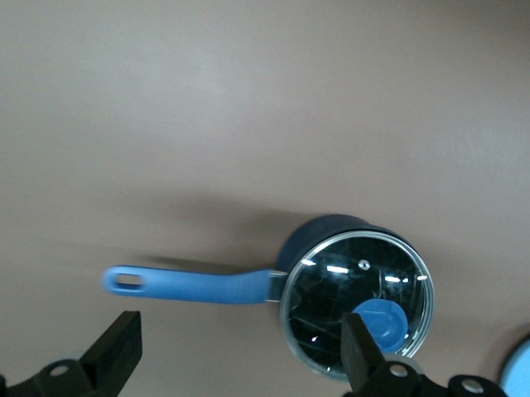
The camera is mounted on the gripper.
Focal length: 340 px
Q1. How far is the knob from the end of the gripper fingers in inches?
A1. ~8.0 inches

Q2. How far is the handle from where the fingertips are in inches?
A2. ~7.5 inches

